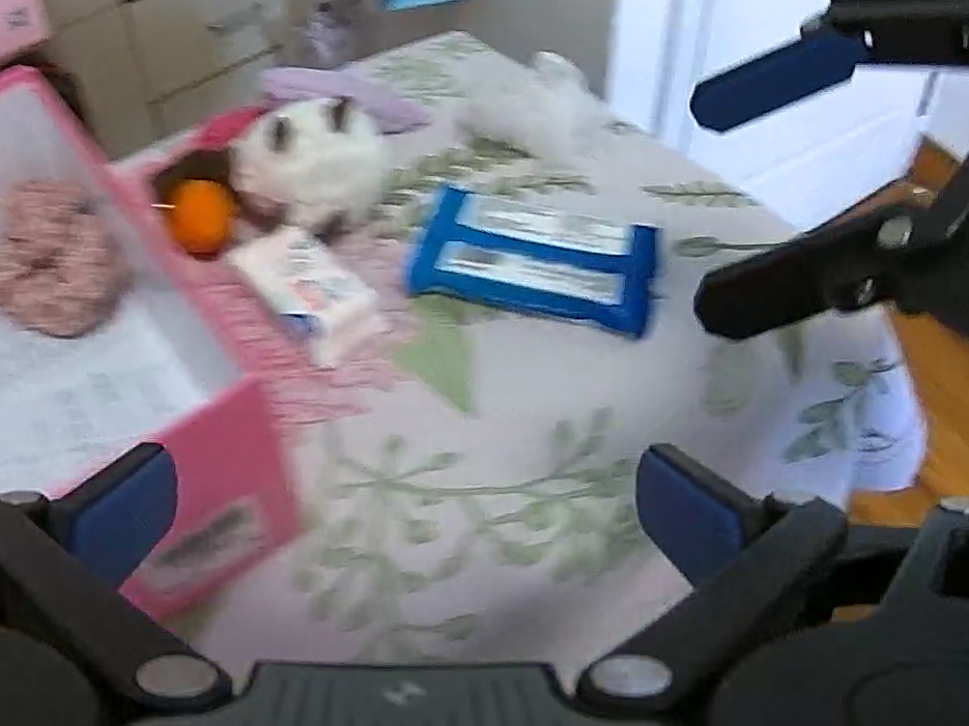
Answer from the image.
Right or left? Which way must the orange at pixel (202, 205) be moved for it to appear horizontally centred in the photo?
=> right
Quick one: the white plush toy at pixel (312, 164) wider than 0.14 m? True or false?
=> false
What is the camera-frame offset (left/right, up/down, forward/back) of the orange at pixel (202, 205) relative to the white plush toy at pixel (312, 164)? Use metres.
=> 0.063 m left, then 0.020 m down, then 0.015 m forward
